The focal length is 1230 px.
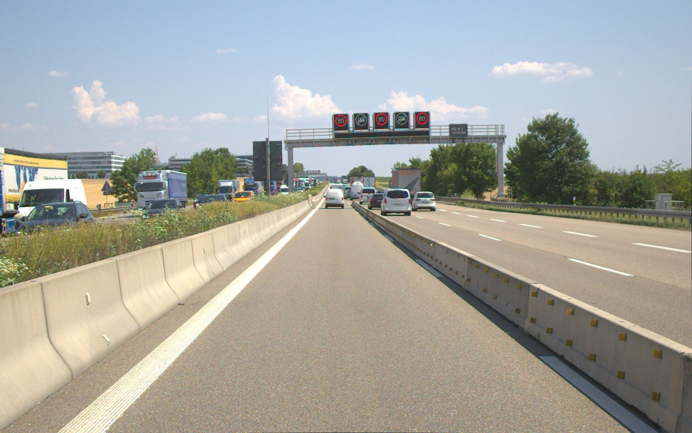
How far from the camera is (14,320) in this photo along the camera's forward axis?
29.0ft

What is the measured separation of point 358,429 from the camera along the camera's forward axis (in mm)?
8125

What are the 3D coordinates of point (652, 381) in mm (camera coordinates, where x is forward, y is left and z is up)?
(8572, -2143, -1170)

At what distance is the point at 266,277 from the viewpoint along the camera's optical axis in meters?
22.7

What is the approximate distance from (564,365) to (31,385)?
485cm

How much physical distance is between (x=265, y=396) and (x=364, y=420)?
121cm

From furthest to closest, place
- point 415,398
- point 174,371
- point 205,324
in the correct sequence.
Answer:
point 205,324 > point 174,371 > point 415,398

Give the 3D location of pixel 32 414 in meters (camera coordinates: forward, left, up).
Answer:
(8.41, 2.12, -1.37)

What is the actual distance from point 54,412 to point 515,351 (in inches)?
203

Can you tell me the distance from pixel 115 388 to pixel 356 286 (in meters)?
11.0

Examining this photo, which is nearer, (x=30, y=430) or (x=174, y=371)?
(x=30, y=430)

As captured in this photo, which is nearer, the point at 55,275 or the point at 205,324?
the point at 55,275

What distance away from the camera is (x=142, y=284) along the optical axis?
14.3 metres

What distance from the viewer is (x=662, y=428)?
804cm

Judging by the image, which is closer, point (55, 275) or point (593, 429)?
point (593, 429)

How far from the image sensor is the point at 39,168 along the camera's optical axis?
58326mm

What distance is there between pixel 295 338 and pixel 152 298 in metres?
2.46

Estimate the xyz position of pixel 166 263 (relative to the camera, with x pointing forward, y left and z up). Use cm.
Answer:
(1632, 234, -67)

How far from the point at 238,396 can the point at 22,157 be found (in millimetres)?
47662

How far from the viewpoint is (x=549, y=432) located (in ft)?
26.3

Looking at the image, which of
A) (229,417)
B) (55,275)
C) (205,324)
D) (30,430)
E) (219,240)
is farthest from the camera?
(219,240)

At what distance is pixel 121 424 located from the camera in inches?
325

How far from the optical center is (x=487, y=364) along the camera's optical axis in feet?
36.9
